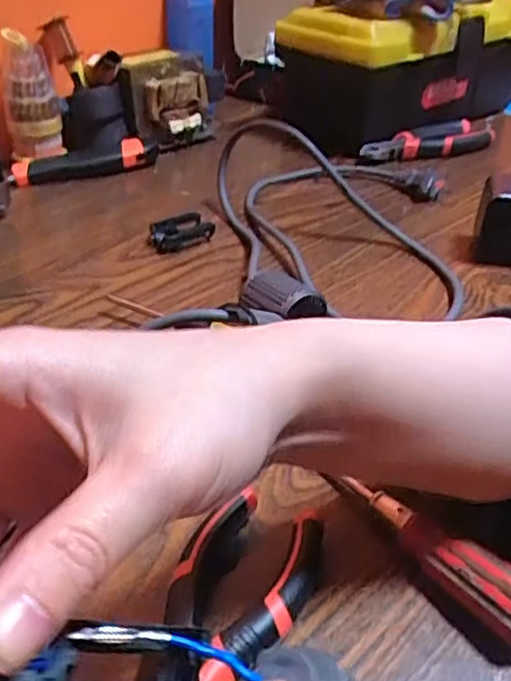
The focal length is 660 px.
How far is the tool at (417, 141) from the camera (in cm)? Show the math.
Edge pixels: (357, 155), (493, 132)
Actual size across the view ≈ 14.4 cm
Size in pixels = √((493 − 357)² + (155 − 132)²) = 138 px
Distance = focal length × actual size / size in pixels = 660 × 14.4 / 138 = 68.9 cm
